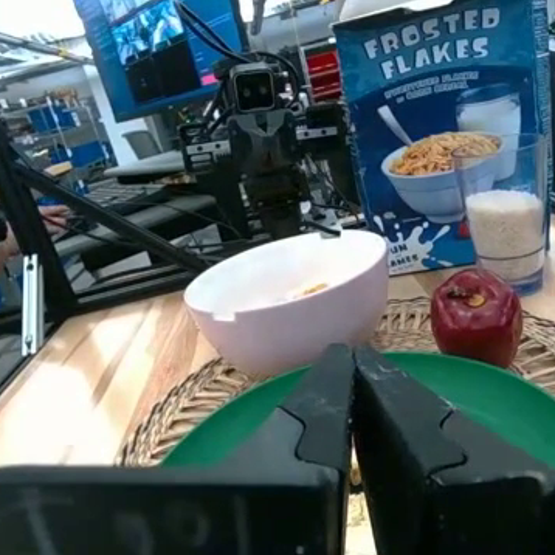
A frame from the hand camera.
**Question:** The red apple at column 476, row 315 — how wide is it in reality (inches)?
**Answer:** 2.4 inches wide.

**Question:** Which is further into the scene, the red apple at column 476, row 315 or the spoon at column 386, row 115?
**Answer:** That would be the spoon.

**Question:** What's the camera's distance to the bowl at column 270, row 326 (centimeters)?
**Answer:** The camera is 37.2 centimeters from the bowl at column 270, row 326.

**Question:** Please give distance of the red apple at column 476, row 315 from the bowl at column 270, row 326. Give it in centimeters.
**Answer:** About 14.5 centimeters apart.

